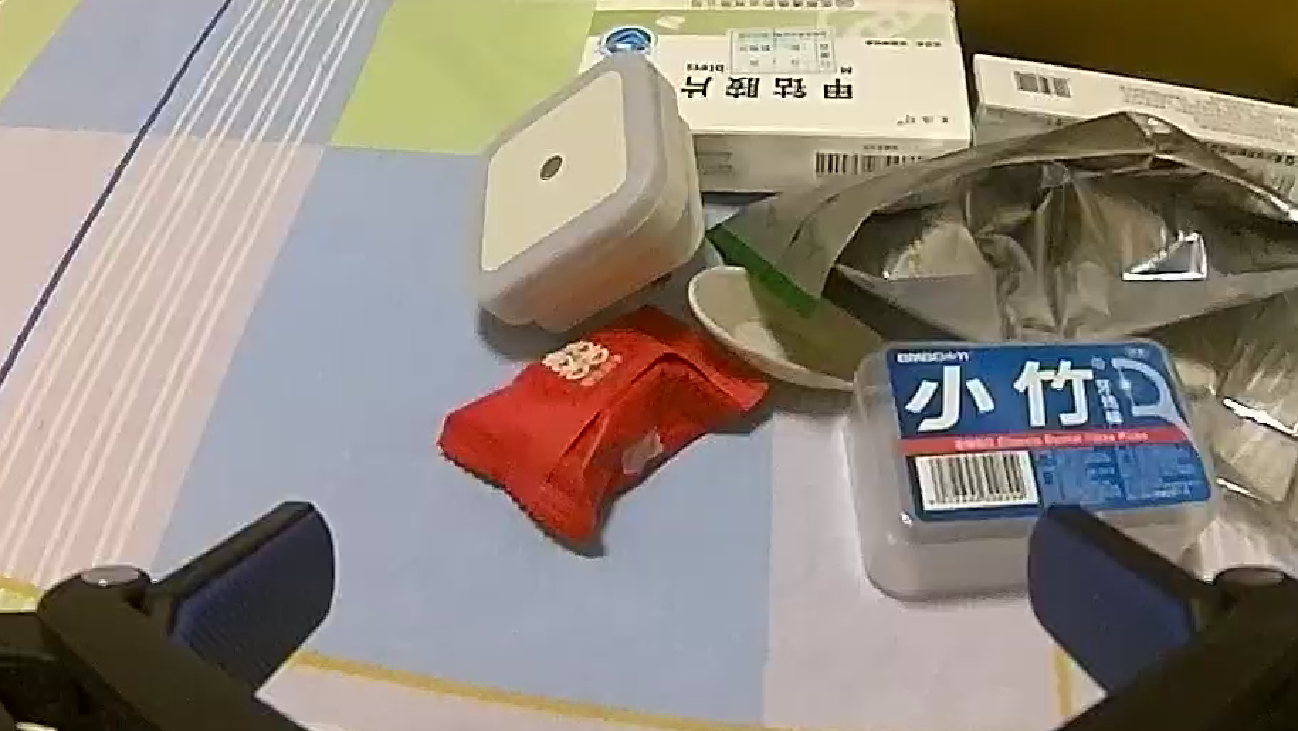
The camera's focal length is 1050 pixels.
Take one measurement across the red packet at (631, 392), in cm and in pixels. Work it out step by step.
Actual span ≈ 6.5 cm
Endpoints: (506, 496), (702, 335)
Span in the image = √((702 − 506)² + (496 − 335)²) = 254 px
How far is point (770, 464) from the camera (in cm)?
26.0
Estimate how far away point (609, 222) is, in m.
0.252
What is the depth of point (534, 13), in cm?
38.6
